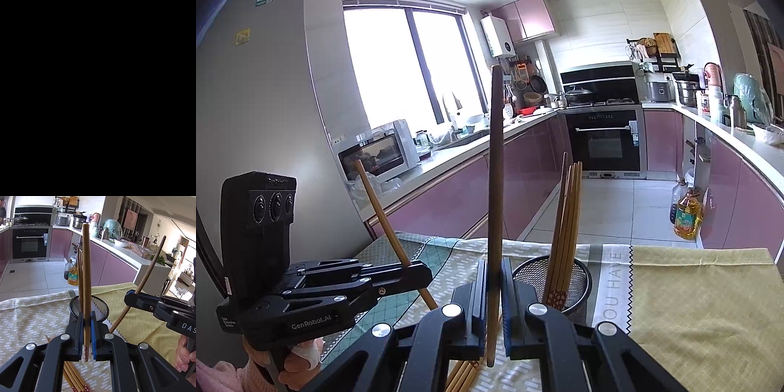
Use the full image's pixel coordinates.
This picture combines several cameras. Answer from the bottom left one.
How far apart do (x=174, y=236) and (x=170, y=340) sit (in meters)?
6.486

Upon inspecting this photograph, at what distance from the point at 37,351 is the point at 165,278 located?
1303 millimetres

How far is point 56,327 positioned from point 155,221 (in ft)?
16.637

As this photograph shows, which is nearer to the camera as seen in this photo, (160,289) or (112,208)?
(160,289)

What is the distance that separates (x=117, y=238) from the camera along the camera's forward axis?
154.8 cm

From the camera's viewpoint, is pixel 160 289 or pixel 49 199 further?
pixel 49 199

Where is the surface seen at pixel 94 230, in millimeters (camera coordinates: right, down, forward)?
(-32, -869, 1369)

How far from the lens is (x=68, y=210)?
6.741ft

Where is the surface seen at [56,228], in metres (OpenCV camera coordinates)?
(-0.793, -1.288, 1.812)

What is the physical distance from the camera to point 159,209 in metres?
2.777

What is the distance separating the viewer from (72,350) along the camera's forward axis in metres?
0.070

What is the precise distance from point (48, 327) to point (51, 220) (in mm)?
2618

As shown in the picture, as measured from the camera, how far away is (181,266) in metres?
4.620

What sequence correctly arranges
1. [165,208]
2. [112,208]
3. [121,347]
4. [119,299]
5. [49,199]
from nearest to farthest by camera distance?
[121,347] < [119,299] < [112,208] < [49,199] < [165,208]

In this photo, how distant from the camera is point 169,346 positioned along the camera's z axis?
1.013 feet

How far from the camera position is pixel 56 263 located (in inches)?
85.62

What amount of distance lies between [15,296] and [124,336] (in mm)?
1437

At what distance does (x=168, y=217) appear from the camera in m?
2.985

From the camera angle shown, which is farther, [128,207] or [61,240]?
[128,207]

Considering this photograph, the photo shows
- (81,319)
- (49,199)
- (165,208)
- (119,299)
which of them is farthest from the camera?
(165,208)

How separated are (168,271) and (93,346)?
1.242m

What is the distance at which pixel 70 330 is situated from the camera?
3.56 inches

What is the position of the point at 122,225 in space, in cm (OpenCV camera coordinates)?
(83.5, -212.7, 303.3)
